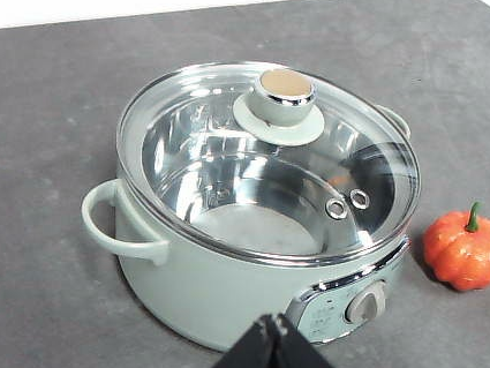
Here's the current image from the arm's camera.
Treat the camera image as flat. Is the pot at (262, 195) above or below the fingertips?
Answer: Above.
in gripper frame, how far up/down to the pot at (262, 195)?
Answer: 0.08 meters down.
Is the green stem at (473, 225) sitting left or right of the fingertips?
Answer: Right.
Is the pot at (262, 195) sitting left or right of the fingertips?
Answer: Left.
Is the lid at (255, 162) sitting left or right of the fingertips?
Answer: Left.
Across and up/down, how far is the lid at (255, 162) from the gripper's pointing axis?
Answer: 0.02 meters left / 0.05 meters down.
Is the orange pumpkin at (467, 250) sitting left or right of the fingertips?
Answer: Right.
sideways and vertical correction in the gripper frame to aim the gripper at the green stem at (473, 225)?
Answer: 0.19 meters right / 0.11 meters down.
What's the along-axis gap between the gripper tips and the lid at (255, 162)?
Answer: 0.37 meters.
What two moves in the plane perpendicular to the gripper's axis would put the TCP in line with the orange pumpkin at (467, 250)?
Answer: 0.18 meters right / 0.12 meters down.
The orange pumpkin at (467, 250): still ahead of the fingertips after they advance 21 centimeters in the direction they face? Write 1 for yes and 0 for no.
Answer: 1
